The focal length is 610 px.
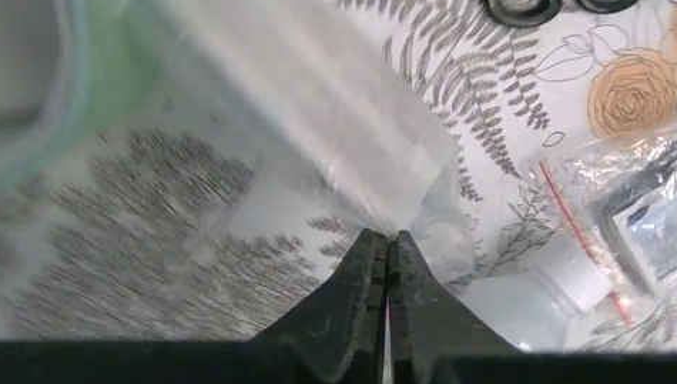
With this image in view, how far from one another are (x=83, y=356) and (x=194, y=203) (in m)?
0.202

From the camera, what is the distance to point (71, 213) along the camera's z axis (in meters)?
0.233

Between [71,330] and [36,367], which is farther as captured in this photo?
[71,330]

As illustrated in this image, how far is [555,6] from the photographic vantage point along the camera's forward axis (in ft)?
0.712

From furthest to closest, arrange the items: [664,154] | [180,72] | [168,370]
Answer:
[664,154], [180,72], [168,370]

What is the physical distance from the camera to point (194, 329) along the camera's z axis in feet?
0.817

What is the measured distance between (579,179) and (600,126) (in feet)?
0.075

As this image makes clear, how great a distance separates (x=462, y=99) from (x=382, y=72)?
0.036 metres

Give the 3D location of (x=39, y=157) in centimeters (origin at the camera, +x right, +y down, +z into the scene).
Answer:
(-10.2, -1.2, 22.0)

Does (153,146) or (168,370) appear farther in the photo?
(153,146)

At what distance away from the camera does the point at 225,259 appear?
0.793 feet

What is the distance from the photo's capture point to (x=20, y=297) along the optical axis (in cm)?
24.1

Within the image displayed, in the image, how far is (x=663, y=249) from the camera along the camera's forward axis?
0.244 meters

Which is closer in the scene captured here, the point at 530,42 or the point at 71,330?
the point at 530,42

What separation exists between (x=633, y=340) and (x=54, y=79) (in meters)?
0.254

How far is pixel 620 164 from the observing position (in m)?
0.241

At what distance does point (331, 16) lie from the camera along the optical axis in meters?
0.216

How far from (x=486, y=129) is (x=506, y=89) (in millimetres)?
17

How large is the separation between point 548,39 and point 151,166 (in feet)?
0.509

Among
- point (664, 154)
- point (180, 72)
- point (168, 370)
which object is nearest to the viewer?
point (168, 370)

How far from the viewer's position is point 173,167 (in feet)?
0.755

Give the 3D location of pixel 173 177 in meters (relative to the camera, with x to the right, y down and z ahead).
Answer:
(-0.060, -0.005, 0.231)

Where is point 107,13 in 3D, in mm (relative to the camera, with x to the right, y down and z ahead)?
(-76, -59, 208)
